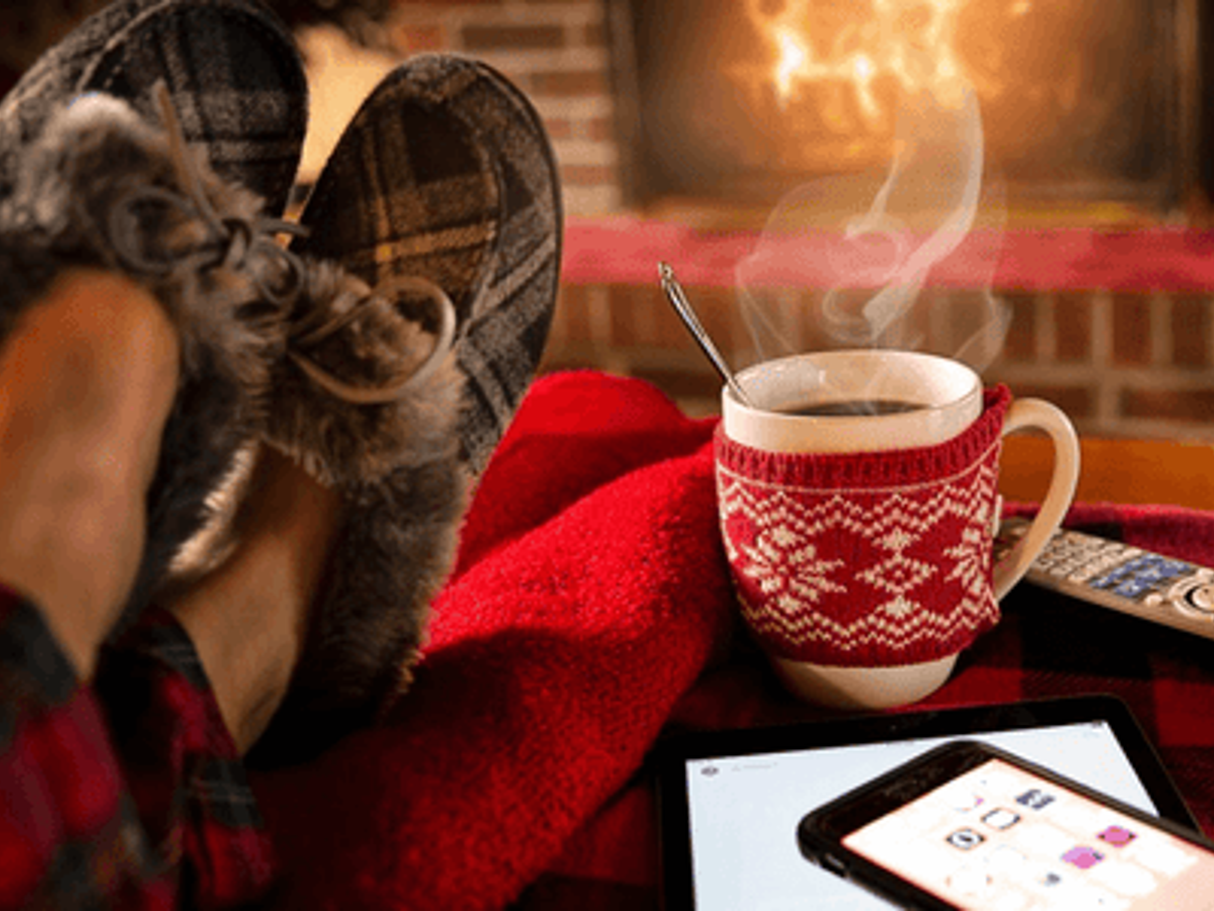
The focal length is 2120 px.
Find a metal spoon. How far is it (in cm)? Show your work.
Position in the image: (699, 332)
Opposite edges: (660, 265), (748, 405)
Size in the image = sqrt((748 - 660)**2 + (405 - 265)**2) = 165 px
Actual size ~ 5.2 cm
Depth = focal length * actual size / size in the image = 2120 * 5.2 / 165 = 66.8 cm
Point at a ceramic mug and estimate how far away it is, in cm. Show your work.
Position in the image: (875, 517)
Opposite edges: (836, 706), (908, 353)
Size in the image = sqrt((908 - 836)**2 + (706 - 353)**2) = 360 px
Actual size ~ 11.0 cm
Depth = focal length * actual size / size in the image = 2120 * 11.0 / 360 = 64.8 cm
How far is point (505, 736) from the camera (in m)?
0.61
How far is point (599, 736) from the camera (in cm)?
62.1
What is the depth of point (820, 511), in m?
0.64
